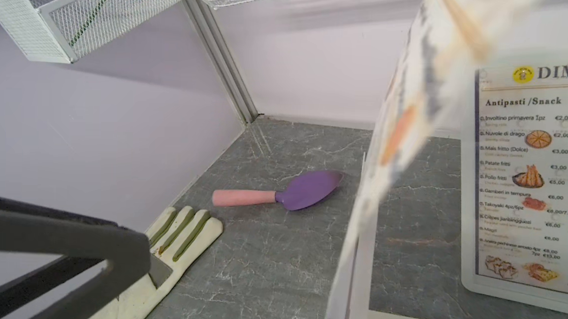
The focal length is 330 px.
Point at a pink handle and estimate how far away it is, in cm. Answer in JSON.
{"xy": [223, 197], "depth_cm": 53.2}
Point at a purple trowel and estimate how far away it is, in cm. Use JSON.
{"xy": [309, 186], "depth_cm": 52.3}
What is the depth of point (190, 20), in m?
0.67
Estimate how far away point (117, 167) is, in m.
0.58
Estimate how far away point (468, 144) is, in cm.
28.2
